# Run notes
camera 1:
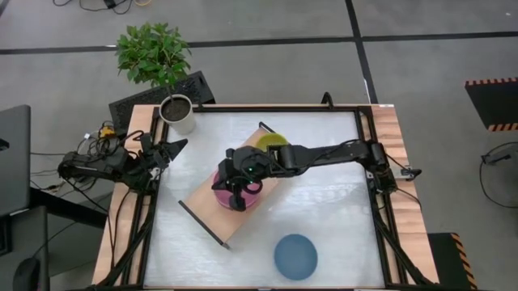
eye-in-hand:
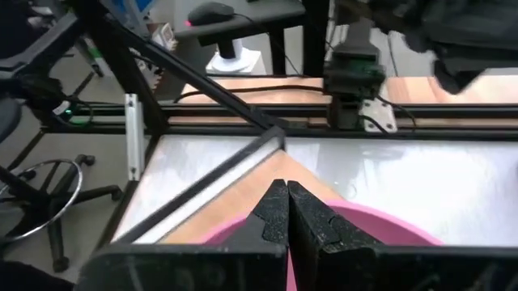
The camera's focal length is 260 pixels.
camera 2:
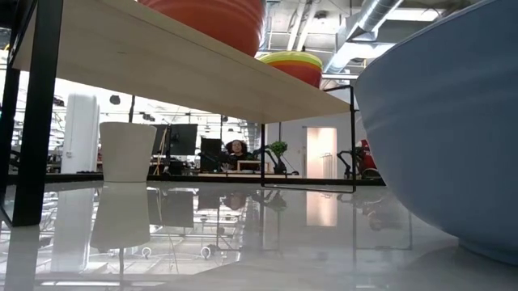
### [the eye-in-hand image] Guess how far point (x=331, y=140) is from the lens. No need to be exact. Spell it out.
Forty-eight centimetres

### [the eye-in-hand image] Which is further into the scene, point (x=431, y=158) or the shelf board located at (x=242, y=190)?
Point (x=431, y=158)

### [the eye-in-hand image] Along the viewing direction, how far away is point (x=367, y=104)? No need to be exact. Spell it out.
Forty-six centimetres

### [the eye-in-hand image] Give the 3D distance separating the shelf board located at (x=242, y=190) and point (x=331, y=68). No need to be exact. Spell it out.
Twenty-four centimetres

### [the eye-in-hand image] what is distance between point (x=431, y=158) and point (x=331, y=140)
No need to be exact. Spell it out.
Sixteen centimetres

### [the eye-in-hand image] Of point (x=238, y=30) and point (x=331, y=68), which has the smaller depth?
Point (x=331, y=68)

